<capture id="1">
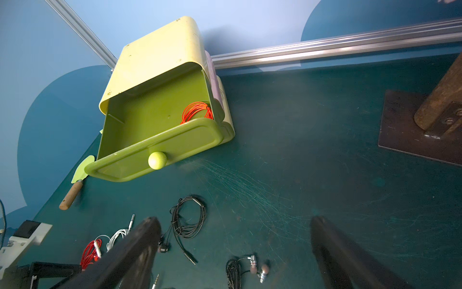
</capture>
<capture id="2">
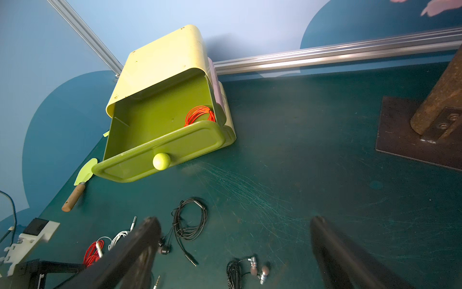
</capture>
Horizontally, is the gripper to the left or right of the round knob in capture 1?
right
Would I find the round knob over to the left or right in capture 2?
left
